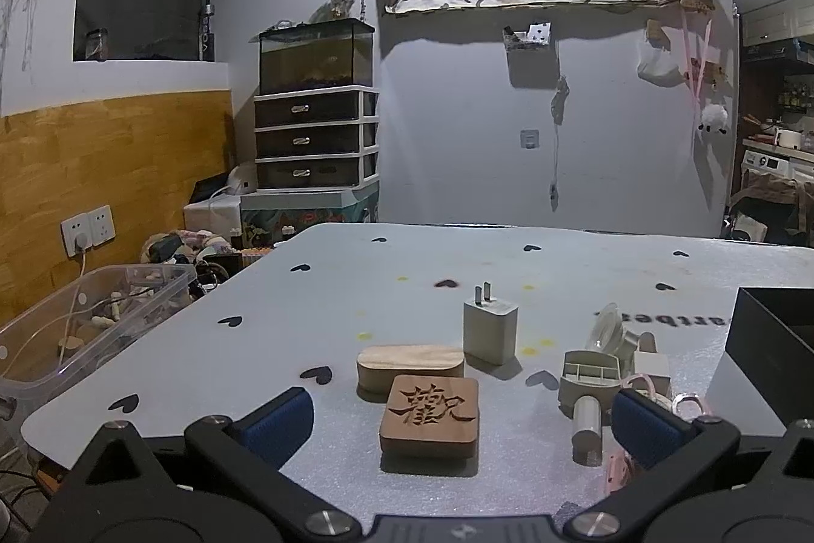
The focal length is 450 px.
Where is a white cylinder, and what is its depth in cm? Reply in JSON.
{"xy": [585, 439], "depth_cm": 28.1}
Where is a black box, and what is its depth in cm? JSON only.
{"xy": [788, 337], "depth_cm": 29.0}
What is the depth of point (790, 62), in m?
2.19
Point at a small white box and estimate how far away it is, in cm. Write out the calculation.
Location: (488, 321)
Opposite edges: (490, 299), (490, 363)
Size in pixels = 363 - 299 = 64 px
Physical size ≈ 5.6 cm
Distance = focal length × physical size / size in pixels = 450 × 5.6 / 64 = 39.4 cm
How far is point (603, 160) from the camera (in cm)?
126.9
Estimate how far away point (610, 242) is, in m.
0.73
